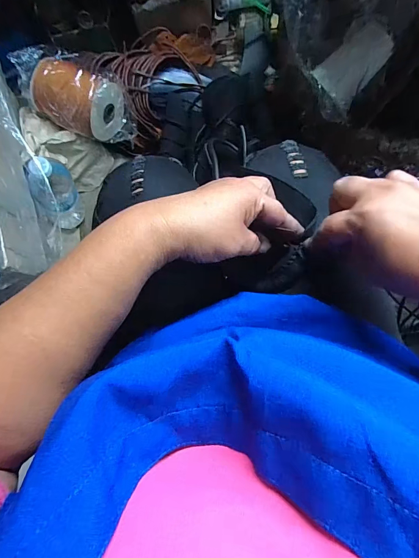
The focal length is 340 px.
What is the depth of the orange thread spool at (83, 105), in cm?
65.4
